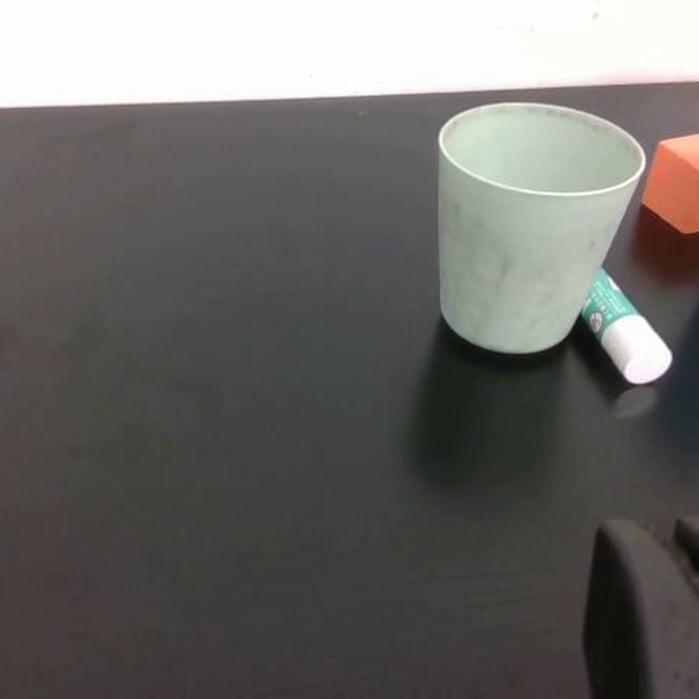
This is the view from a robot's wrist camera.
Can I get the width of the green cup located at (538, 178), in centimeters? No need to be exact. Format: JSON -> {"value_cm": 7}
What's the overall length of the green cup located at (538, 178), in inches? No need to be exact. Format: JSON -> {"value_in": 4}
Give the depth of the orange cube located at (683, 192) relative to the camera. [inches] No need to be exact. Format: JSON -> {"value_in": 18}
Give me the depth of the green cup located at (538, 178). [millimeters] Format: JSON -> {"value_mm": 387}
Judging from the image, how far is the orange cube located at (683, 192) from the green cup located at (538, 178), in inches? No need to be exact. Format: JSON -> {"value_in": 5}
